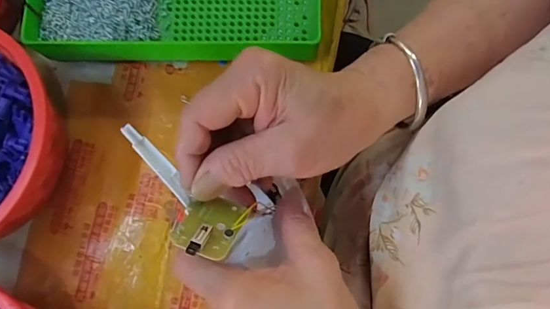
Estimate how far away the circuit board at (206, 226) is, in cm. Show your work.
Edge pixels: (225, 199), (192, 255)
Actual size ≈ 3.5 cm
Size in the image = √((225 − 192)² + (255 − 199)²) = 65 px
Focal length ≈ 400 px
Distance = focal length × actual size / size in the image = 400 × 3.5 / 65 = 21.5 cm
